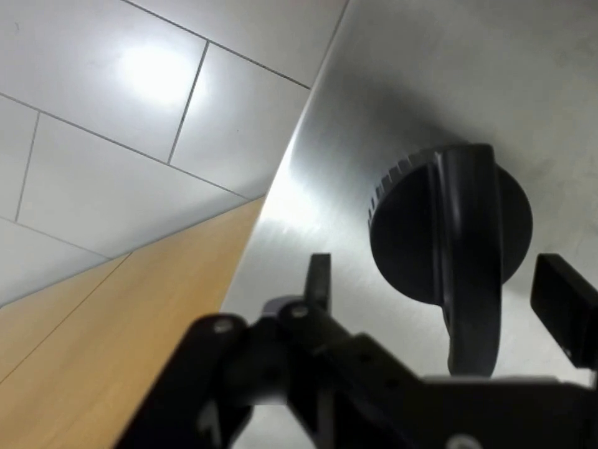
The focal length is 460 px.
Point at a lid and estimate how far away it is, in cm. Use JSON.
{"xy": [470, 249], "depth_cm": 14.9}
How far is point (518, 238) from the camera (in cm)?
17.8
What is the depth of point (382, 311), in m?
0.239
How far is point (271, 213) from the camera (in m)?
0.217
